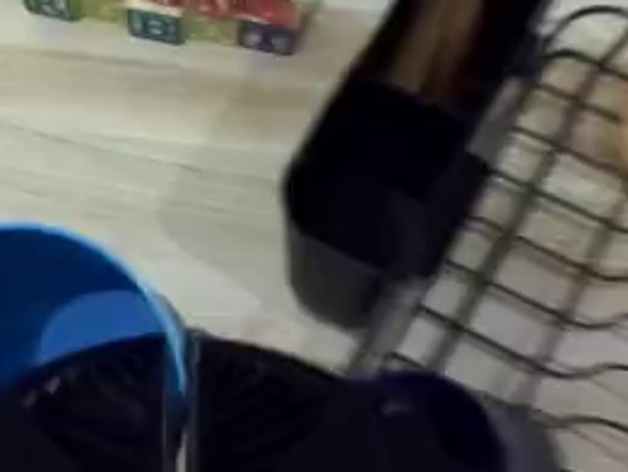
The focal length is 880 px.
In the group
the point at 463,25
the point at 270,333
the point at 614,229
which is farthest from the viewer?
the point at 614,229

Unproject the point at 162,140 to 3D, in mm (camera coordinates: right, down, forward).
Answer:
(-82, -52, 472)

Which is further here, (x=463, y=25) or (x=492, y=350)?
(x=492, y=350)

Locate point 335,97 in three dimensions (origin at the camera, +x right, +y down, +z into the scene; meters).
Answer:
(0.007, -0.054, 0.351)

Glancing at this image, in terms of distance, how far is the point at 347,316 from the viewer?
0.40 meters

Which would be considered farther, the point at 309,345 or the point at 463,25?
the point at 309,345

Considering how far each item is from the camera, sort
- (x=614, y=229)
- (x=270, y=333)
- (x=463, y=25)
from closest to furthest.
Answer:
(x=463, y=25) < (x=270, y=333) < (x=614, y=229)

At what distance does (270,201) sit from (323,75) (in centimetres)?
7.9

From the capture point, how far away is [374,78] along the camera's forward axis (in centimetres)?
37.0

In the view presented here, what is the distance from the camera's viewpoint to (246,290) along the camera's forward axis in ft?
1.49

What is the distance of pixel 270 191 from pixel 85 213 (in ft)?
0.33

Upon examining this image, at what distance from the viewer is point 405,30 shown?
0.39 m

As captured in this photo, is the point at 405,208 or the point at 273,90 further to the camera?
the point at 273,90

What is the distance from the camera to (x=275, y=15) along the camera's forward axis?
0.46 metres

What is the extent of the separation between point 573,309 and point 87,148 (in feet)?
0.87

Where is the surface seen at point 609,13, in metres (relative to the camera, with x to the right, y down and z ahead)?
(0.142, -0.109, 0.467)

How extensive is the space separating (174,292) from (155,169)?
0.225 ft

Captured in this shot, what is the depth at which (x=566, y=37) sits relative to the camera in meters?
0.51

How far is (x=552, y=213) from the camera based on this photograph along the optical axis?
0.49 metres

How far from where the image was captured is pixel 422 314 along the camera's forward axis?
46.1 cm

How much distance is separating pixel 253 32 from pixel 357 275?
0.638ft

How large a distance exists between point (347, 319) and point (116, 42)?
0.21 metres

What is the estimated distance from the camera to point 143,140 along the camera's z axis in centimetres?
47.1
